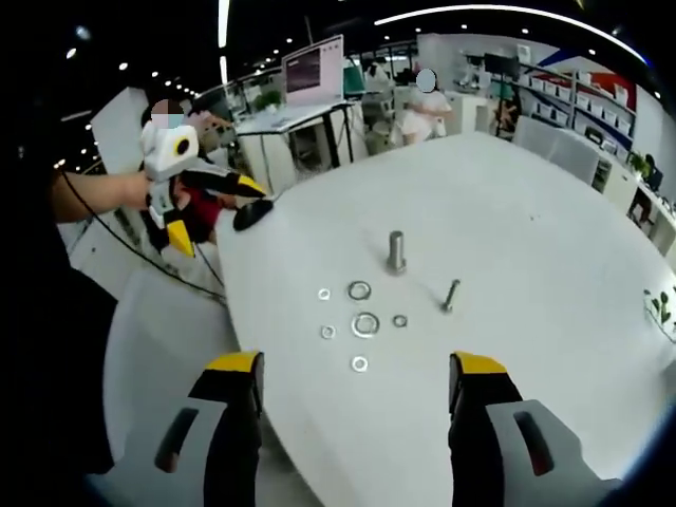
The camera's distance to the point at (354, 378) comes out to twenty-two centimetres.
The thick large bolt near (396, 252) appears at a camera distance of twenty-nine centimetres.
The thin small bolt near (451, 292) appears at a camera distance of twenty-three centimetres.
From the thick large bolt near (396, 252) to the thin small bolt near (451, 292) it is nine centimetres.
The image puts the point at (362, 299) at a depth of thirty centimetres.
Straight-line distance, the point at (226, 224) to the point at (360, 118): two hundred three centimetres.
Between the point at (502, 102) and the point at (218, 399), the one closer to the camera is the point at (218, 399).
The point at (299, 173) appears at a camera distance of two hundred twenty-two centimetres.
